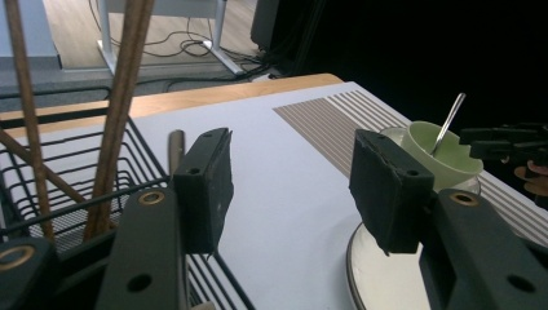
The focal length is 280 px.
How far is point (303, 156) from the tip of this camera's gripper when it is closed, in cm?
32.9

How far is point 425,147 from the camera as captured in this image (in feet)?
1.606

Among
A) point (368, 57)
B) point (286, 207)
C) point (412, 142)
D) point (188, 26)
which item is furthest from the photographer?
point (188, 26)

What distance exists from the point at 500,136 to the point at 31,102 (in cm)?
52.1

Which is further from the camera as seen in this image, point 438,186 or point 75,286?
point 438,186

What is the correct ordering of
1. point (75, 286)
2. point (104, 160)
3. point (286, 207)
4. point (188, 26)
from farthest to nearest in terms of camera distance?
1. point (188, 26)
2. point (286, 207)
3. point (104, 160)
4. point (75, 286)

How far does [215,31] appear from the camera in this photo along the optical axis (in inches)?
81.25

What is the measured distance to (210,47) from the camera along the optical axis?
2174 millimetres

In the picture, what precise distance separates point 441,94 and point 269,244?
127.7 cm

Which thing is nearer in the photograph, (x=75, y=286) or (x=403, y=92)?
(x=75, y=286)

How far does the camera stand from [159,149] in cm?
37.0

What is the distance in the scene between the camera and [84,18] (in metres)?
1.971

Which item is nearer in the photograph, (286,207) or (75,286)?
(75,286)

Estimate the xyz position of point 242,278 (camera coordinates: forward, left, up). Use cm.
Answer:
(27.2, 3.0, -12.1)

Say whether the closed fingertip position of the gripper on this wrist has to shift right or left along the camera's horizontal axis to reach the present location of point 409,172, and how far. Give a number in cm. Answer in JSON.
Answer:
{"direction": "right", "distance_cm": 2.8}

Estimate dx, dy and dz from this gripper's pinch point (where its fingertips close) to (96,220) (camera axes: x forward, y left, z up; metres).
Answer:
(0.078, 0.130, -0.043)

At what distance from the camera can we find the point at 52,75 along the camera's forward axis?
4.664 feet

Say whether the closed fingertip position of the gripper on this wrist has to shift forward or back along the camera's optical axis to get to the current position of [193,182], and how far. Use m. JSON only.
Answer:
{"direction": "back", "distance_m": 0.035}

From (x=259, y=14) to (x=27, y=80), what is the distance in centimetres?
219.1

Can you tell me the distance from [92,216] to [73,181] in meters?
0.149

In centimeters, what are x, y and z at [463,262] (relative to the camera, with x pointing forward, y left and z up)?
(5.5, -3.8, -2.2)

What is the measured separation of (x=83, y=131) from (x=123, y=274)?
0.381 m

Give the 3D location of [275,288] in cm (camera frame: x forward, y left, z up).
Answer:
(27.4, -0.2, -13.1)

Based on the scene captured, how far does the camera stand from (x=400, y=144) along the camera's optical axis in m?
0.511

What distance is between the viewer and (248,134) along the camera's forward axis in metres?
0.445

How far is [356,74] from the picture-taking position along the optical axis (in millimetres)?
1628

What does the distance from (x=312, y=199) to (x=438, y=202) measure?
0.310m
